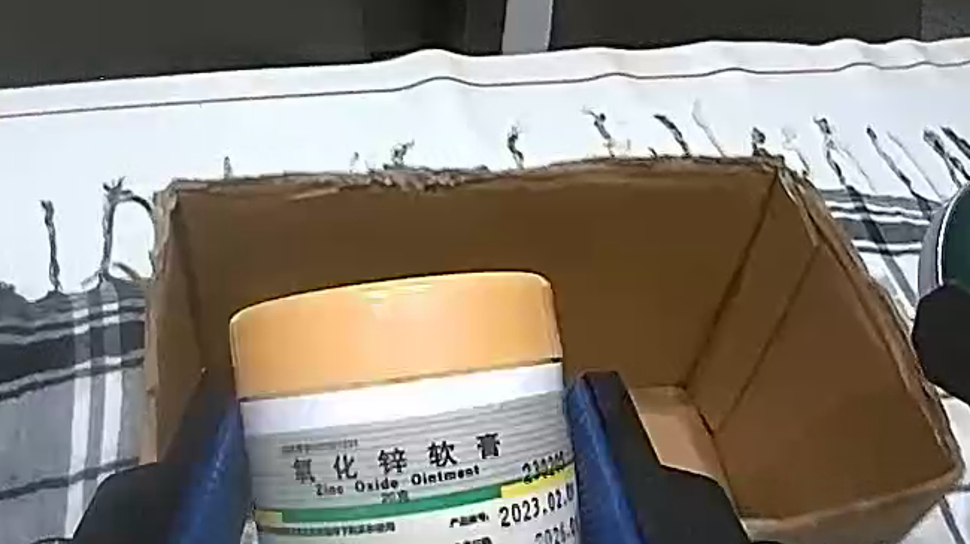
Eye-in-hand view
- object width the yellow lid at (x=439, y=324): 11 millimetres
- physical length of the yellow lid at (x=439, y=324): 37 millimetres
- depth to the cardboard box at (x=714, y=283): 366 millimetres
